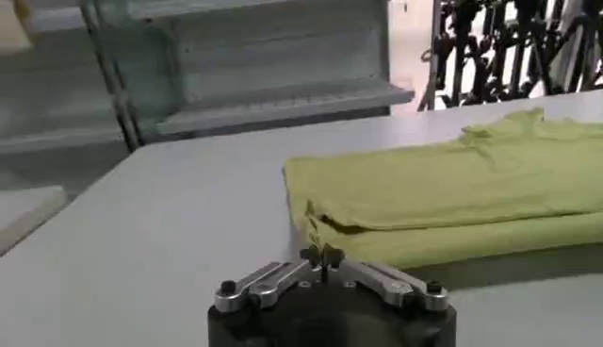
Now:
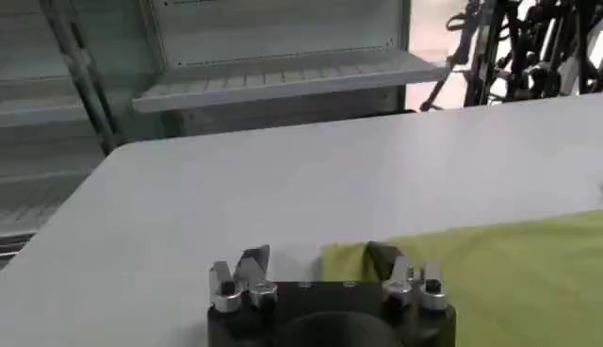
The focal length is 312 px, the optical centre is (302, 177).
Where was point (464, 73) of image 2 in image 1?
[443, 96]
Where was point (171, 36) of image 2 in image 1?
[191, 76]
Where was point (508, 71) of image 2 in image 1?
[473, 94]
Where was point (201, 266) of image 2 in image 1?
[184, 193]
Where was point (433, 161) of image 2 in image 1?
[342, 145]
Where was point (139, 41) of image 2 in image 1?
[166, 81]
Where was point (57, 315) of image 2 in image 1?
[109, 212]
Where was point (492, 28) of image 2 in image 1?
[440, 59]
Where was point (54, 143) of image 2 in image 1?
[96, 165]
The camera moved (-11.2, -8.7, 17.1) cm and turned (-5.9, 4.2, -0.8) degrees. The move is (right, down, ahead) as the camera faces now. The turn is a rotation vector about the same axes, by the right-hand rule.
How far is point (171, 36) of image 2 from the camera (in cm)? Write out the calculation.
Match in image 1: (191, 76)
Lens distortion: small
With the camera's turn undone = (191, 76) rotated by (5.9, -4.2, 0.8) degrees = (161, 34)
Parallax in x = 161 − 171 = -10 px
Pixels from centre = 161 − 302 = -141 px
Depth = (focal length × move right − pixels from centre × move ahead) ÷ parallax = (312 × (-11.2) − (-141) × 17.1) ÷ (-10) = (-3494.4 − (-2411.1)) ÷ (-10) = -1083.3 ÷ (-10) = 108.3 cm
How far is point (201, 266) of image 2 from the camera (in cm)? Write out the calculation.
Match in image 1: (184, 193)
Lens distortion: small
With the camera's turn undone = (184, 193) rotated by (5.9, -4.2, 0.8) degrees = (157, 159)
Parallax in y = 159 − 266 = -107 px
Pixels from centre = 159 − 177 = -18 px
Depth = (focal length × move down − pixels from centre × move ahead) ÷ parallax = (312 × (-8.7) − (-18) × 17.1) ÷ (-107) = (-2714.4 − (-307.8)) ÷ (-107) = -2406.6 ÷ (-107) = 22.5 cm
